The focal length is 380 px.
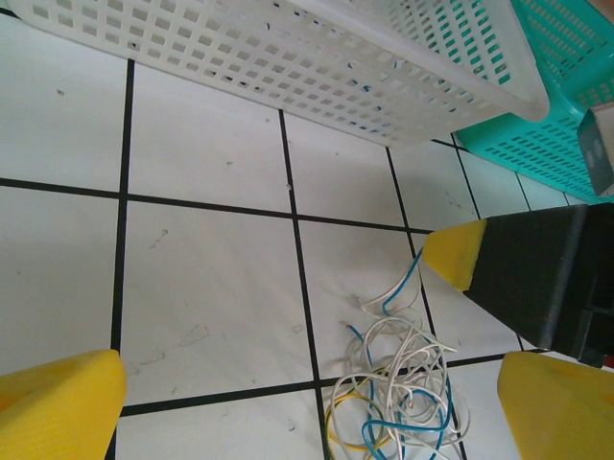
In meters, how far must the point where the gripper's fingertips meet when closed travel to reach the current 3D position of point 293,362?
0.115

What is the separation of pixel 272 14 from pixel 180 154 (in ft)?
0.295

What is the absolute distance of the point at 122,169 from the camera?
19.6cm

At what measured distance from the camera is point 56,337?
0.505 ft

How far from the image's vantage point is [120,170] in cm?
19.5

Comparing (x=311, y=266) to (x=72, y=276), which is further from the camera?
(x=311, y=266)

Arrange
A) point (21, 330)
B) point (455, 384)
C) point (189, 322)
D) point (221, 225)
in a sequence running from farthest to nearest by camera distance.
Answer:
point (455, 384), point (221, 225), point (189, 322), point (21, 330)

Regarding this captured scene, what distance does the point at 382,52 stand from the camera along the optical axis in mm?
194

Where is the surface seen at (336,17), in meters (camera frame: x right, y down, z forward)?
(0.013, -0.091, 0.160)

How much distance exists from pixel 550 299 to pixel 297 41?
16.4 cm

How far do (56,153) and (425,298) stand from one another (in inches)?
9.53

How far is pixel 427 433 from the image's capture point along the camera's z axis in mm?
228

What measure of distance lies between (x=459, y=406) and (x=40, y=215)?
265 mm

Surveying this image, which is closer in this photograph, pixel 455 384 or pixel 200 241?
pixel 200 241

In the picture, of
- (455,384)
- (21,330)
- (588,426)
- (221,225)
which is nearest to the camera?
(588,426)

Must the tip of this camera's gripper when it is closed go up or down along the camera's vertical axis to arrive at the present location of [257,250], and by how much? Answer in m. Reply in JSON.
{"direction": "up", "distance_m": 0.024}

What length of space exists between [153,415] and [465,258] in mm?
153

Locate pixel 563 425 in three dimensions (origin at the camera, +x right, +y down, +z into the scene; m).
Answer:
(0.050, 0.038, 0.073)

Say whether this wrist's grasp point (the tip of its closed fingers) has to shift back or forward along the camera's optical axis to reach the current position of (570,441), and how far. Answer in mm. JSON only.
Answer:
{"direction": "back", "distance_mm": 23}

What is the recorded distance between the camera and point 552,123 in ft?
1.037

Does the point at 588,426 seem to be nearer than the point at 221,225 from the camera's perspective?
Yes

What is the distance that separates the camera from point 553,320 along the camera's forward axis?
0.485 ft

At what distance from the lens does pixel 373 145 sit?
1.025ft

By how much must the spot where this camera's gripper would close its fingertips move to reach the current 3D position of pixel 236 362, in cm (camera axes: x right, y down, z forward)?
(-3.5, 3.0, 9.4)

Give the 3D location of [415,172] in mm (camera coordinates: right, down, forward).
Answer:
(96, -52, 327)

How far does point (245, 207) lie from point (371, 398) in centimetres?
13.3

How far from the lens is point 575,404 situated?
0.070 metres
